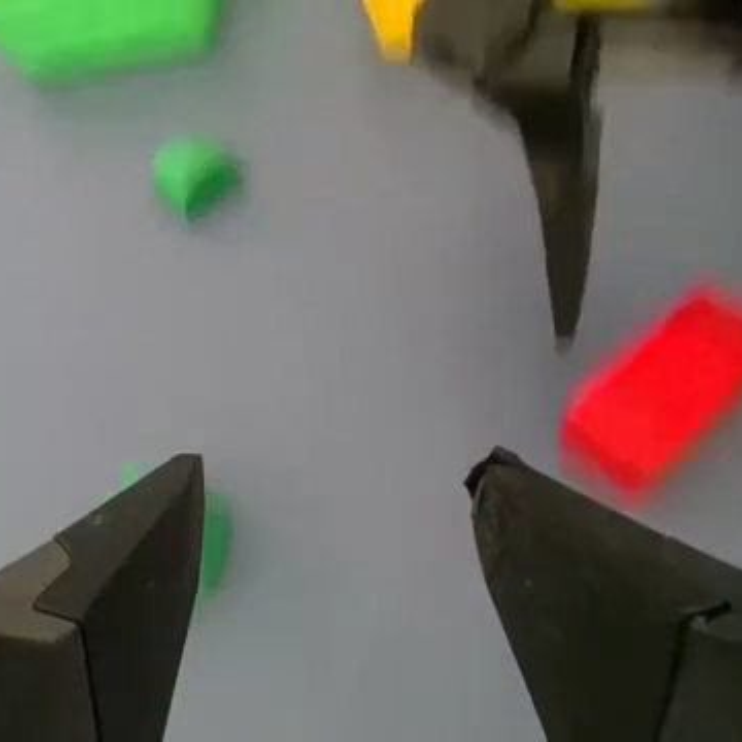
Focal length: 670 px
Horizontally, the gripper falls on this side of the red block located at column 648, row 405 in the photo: left
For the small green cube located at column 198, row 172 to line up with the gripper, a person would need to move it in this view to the right.
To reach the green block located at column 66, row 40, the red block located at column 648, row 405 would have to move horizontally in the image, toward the left.
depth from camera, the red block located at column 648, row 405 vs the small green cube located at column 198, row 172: closer
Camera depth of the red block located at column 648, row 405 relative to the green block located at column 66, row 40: closer.
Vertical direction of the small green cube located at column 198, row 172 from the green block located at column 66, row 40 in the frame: down
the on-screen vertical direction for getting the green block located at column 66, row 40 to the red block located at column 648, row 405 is down
